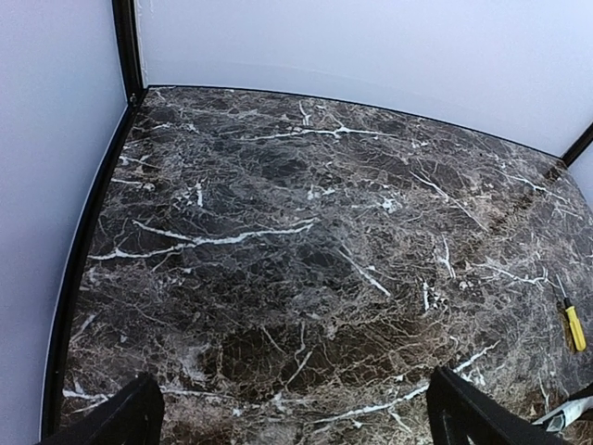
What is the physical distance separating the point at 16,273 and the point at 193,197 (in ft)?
0.777

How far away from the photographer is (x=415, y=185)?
1.582ft

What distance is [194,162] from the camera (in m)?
0.431

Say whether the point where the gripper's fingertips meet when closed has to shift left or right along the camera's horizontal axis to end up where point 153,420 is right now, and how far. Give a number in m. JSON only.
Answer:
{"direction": "left", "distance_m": 0.046}

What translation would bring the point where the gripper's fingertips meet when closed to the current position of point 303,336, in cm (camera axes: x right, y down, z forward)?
(1.3, 6.7, 23.2)

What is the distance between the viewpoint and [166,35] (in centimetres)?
46.8

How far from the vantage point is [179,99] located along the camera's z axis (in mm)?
503

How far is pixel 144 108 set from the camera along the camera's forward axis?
1.576 ft

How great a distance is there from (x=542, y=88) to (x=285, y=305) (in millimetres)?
770

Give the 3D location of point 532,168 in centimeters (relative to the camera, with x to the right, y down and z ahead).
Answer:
(59.7, -13.6, 61.3)

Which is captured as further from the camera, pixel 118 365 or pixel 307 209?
pixel 307 209

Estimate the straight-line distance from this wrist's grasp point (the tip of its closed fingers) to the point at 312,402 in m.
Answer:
0.233

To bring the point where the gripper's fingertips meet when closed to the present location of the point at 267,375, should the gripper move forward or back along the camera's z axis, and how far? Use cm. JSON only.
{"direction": "forward", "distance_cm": 20.4}

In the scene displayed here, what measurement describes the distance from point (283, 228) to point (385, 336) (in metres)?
0.180

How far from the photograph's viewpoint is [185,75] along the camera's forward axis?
1.777 feet

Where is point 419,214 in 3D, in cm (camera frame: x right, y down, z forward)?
(19.6, -1.4, 45.0)

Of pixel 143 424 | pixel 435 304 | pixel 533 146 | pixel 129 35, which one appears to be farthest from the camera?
pixel 533 146

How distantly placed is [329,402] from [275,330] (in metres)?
0.096

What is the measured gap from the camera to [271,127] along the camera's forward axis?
497 millimetres

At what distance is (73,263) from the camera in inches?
13.10

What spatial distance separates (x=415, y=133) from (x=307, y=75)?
9.28 inches

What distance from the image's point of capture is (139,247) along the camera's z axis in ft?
1.140

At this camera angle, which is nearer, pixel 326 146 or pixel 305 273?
pixel 305 273

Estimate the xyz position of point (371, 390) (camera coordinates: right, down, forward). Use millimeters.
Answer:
(88, 179, 301)

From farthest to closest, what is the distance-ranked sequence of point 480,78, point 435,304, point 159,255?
point 480,78
point 435,304
point 159,255

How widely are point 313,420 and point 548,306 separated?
1.428ft
